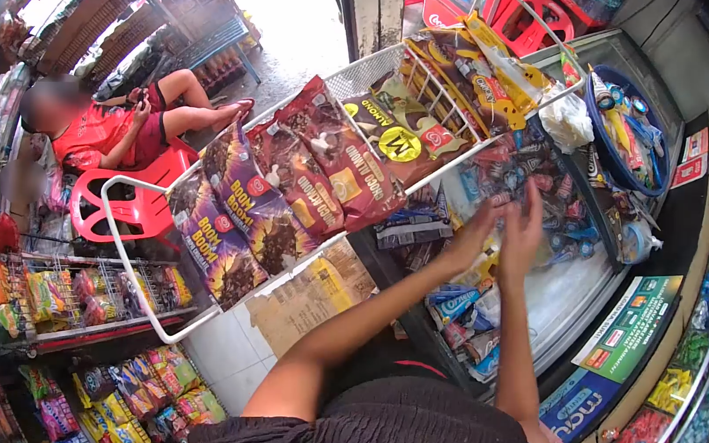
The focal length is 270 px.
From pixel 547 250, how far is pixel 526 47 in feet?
3.774

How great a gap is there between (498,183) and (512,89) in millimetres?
608

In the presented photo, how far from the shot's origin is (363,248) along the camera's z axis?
1.672 ft

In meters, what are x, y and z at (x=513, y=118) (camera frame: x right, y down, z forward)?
(0.199, -0.131, 0.280)

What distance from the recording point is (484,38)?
262mm

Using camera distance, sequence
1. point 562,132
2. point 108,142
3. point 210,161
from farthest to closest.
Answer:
1. point 108,142
2. point 562,132
3. point 210,161

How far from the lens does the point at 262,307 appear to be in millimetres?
1322

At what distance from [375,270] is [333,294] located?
2.792 ft

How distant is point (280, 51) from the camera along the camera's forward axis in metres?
1.641

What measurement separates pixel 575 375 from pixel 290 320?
1238mm

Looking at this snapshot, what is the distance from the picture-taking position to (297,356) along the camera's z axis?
0.926 ft

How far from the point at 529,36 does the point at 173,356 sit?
259.1cm

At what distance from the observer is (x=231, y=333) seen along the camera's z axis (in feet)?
4.472

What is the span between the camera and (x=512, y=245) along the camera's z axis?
30.3 centimetres

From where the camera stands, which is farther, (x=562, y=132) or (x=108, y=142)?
(x=108, y=142)

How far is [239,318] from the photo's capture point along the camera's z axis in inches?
51.97

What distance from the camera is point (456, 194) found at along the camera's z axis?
0.904 metres

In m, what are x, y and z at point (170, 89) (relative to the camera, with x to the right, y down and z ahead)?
(-0.959, -0.704, 1.052)

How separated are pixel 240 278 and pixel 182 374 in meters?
1.285

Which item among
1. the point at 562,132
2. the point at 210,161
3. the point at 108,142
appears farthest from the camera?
the point at 108,142

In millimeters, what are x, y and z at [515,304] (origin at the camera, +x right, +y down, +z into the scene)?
(208, 104, 291)

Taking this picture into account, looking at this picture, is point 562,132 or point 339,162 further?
point 562,132
